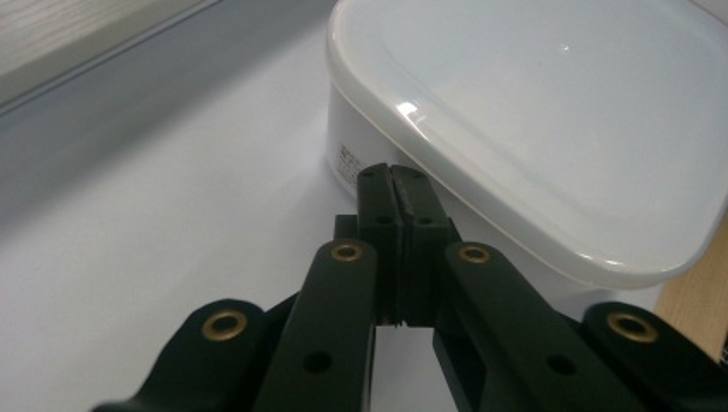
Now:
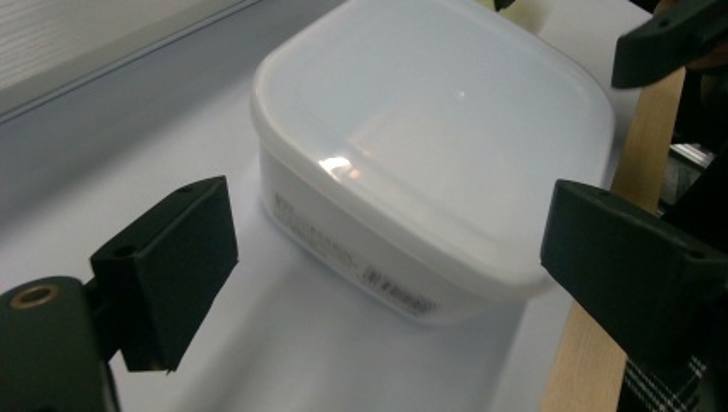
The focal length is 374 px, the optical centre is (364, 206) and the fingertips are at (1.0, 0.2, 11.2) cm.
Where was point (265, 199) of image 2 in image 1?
[329, 154]
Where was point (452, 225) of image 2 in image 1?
[542, 189]
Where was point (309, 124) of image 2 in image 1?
[385, 66]
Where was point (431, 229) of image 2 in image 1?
[518, 190]
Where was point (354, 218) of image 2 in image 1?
[425, 174]
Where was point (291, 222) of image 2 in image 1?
[354, 178]
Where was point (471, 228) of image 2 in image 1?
[564, 195]
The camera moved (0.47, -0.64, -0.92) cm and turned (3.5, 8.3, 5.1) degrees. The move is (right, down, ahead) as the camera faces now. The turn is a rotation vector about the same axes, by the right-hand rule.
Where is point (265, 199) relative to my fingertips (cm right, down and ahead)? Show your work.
In image 1: (329, 154)
Lens distortion: small
With the camera's turn undone = (329, 154) rotated by (-3.5, -8.3, -5.1) degrees = (270, 182)
Disparity in y = 182 - 199 = -17 px
Pixels from centre = 182 - 206 = -24 px
Depth = (focal length × move down - pixels from centre × move ahead) / disparity = (374 × (-0.64) - (-24) × (-0.92)) / (-17) = (-239.36 - 22.08) / (-17) = -261.44 / (-17) = 15.4 cm
Right of the camera = (x - centre x) × depth / focal length = (265 - 364) × 15.4 / 374 = -4.1 cm
Down from the camera = (y - centre y) × depth / focal length = (199 - 206) × 15.4 / 374 = -0.3 cm
Offset = (right, down, depth) - fingertips = (-4.1, -0.3, 15.4) - (1.0, 0.2, 11.2) = (-5.1, -0.5, 4.2) cm
Between the fingers? no
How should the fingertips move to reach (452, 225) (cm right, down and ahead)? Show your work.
In image 1: (542, 189)
Lens distortion: small
With the camera's turn undone = (542, 189) rotated by (-3.5, -8.3, -5.1) degrees = (478, 200)
Disparity in x = 478 - 452 = 26 px
Pixels from centre = 478 - 364 = 114 px
Depth = (focal length × move right - pixels from centre × move ahead) / disparity = (374 × 0.47 - 114 × (-0.92)) / 26 = (175.78 - (-104.88)) / 26 = 280.66 / 26 = 10.8 cm
Right of the camera = (x - centre x) × depth / focal length = (452 - 364) × 10.8 / 374 = 2.5 cm
Down from the camera = (y - centre y) × depth / focal length = (225 - 206) × 10.8 / 374 = 0.5 cm
Offset = (right, down, depth) - fingertips = (2.5, 0.5, 10.8) - (1.0, 0.2, 11.2) = (1.5, 0.3, -0.4) cm
Between the fingers? yes
